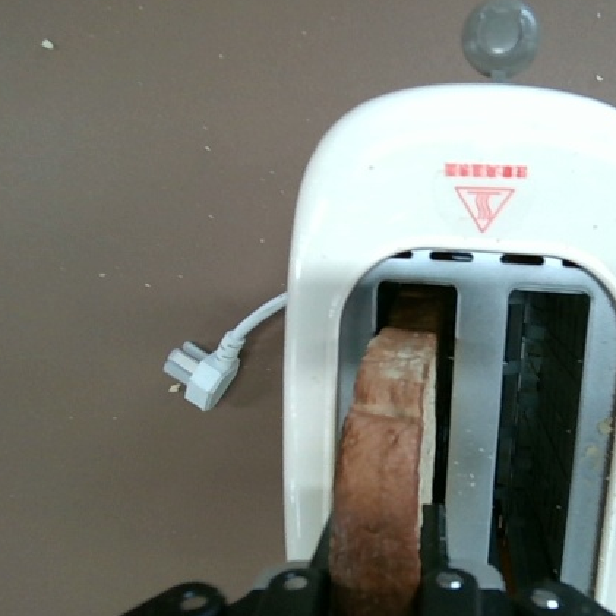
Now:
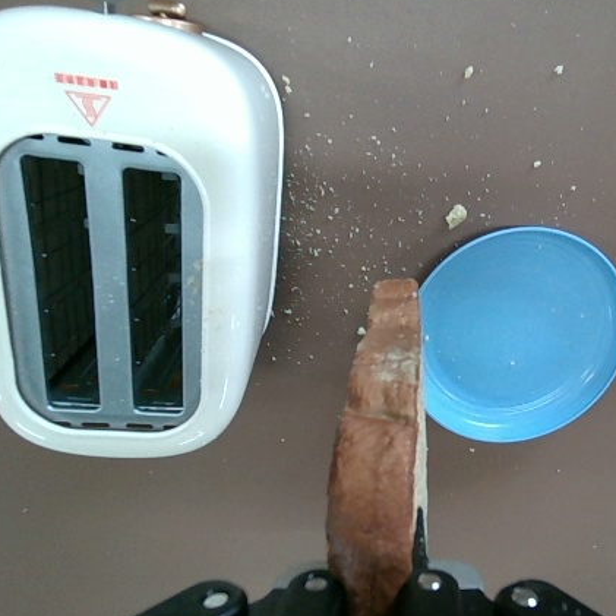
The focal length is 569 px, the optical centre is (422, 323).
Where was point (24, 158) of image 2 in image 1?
[381, 287]
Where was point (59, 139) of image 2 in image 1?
[432, 256]
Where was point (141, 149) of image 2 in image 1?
[540, 261]
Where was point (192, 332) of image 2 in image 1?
[585, 530]
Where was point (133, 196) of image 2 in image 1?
[516, 332]
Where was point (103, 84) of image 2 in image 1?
[507, 172]
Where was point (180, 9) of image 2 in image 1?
hidden
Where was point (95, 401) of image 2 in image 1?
out of view
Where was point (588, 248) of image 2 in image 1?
out of view
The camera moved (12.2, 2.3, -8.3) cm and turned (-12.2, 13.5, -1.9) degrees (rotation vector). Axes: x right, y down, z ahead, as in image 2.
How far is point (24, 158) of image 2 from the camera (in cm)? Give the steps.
Match in image 1: (381, 287)
Lens distortion: small
Without the rotation = (381, 287) rotated by (12.2, -13.5, 1.9) degrees = (240, 153)
Parallax in x = 240 - 24 = 216 px
Pixels from centre = 240 - 422 = -182 px
Depth = (focal length × move right - pixels from centre × move ahead) / parallax = (569 × 12.2 - (-182) × (-8.3)) / 216 = (6941.8 - 1510.6) / 216 = 5431.2 / 216 = 25.1 cm
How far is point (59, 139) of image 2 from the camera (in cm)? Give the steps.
Match in image 1: (432, 256)
Lens distortion: small
Without the rotation = (432, 256) rotated by (12.2, -13.5, 1.9) degrees = (297, 122)
Parallax in x = 297 - 59 = 238 px
Pixels from centre = 297 - 422 = -125 px
Depth = (focal length × move right - pixels from centre × move ahead) / parallax = (569 × 12.2 - (-125) × (-8.3)) / 238 = (6941.8 - 1037.5) / 238 = 5904.3 / 238 = 24.8 cm
